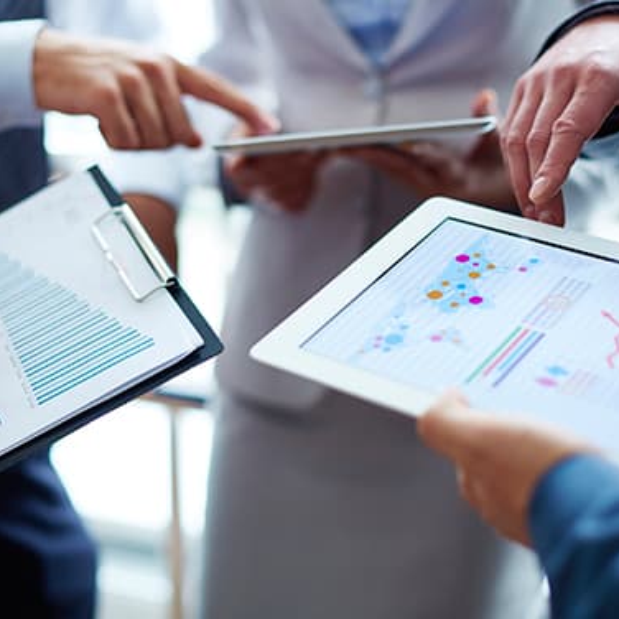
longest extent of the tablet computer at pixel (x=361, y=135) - 22.5 centimetres
